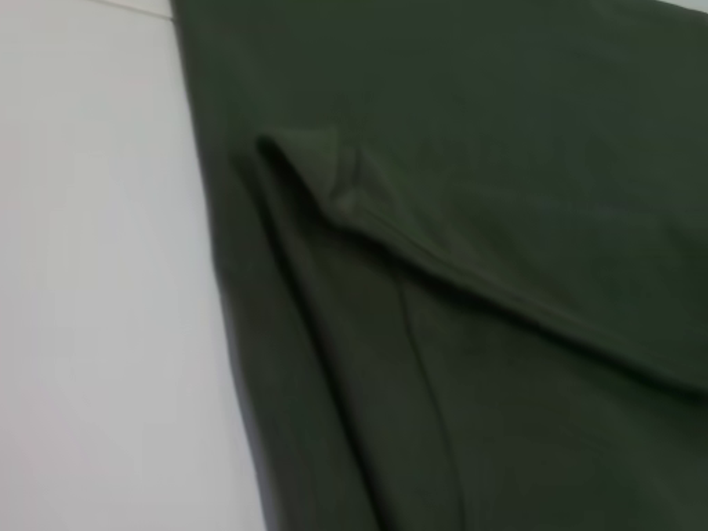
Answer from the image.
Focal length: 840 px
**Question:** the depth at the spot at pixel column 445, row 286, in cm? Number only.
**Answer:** 27.0

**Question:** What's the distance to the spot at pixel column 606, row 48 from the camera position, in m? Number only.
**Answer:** 0.452

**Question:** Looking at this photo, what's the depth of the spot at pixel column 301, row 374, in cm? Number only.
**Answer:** 23.2

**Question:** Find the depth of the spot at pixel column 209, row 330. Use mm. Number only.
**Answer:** 234

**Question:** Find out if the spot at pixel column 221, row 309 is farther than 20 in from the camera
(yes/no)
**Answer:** No

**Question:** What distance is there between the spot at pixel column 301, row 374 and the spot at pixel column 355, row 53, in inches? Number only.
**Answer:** 6.5

